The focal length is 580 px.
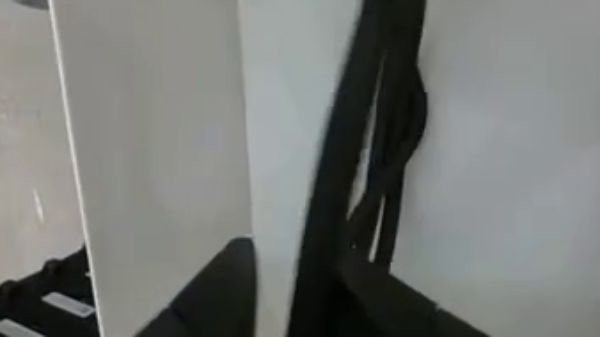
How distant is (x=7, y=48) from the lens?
4.738ft

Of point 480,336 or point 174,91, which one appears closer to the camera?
point 480,336

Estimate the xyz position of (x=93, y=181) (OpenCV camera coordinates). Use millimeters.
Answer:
(-58, 4, 154)

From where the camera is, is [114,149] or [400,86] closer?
[114,149]

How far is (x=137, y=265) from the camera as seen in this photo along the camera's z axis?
17.3cm

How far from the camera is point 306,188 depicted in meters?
0.212

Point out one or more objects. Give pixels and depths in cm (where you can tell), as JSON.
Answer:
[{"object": "bunched stretch", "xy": [318, 325], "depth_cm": 9.0}, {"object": "black USB cable", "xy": [371, 103]}, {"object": "tray", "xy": [134, 50], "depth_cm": 15.8}]

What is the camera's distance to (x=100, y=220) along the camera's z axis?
0.158 meters

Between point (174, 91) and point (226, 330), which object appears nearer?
point (226, 330)

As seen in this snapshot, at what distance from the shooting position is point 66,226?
1540 millimetres

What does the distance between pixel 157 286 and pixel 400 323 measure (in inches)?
4.96

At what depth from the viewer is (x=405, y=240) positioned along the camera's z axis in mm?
201

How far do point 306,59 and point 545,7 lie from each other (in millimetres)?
73

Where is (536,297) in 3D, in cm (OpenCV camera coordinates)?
(7.2, 4.0, 18.9)

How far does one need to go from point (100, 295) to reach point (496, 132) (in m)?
0.127

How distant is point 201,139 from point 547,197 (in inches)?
4.23

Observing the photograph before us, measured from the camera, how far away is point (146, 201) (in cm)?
17.2

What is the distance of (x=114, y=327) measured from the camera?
0.557ft
